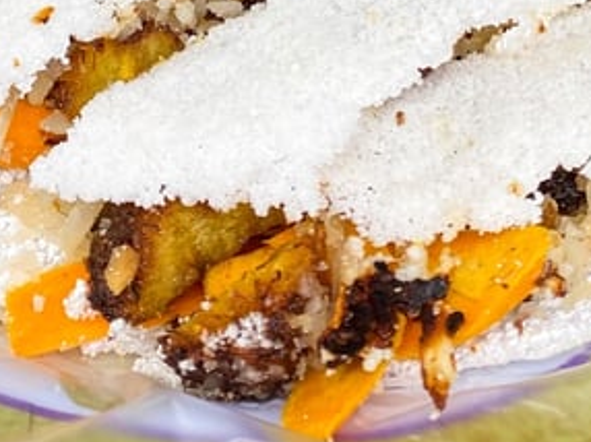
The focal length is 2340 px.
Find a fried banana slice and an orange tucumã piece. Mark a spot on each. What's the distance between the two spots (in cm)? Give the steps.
Fried banana slice: pixel (162, 253), depth ≈ 36.4 cm
Orange tucumã piece: pixel (484, 281), depth ≈ 36.2 cm
Offset in the image plane ≈ 5.0 cm
Depth offset = 36.4 - 36.2 = 0.2 cm
Total distance = √(offset in the image plane² + depth offset²) = √(5.0² + 0.2²) = 5.0 cm
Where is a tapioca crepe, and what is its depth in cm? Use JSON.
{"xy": [226, 13], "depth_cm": 39.0}
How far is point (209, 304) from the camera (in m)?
0.36
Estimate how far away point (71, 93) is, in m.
0.38
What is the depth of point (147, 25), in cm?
38.6
